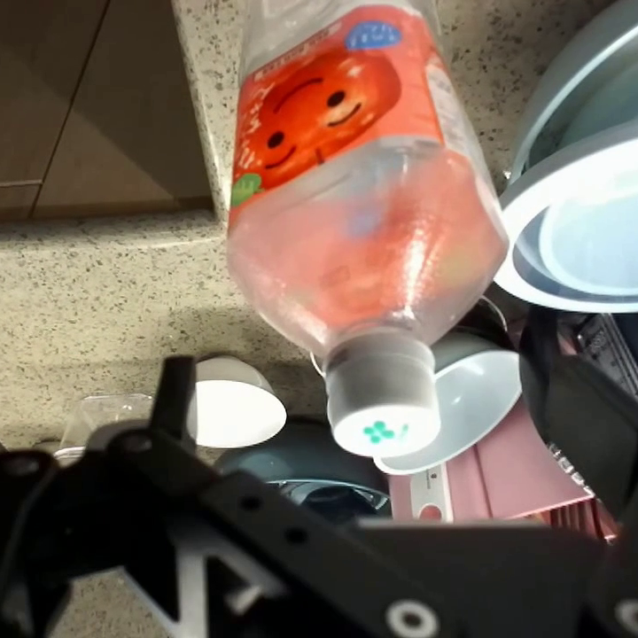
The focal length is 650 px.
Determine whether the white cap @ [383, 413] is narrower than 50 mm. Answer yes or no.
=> yes
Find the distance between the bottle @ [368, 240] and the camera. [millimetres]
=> 191
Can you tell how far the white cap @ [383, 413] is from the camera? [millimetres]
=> 173
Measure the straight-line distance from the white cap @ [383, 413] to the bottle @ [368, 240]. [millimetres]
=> 51
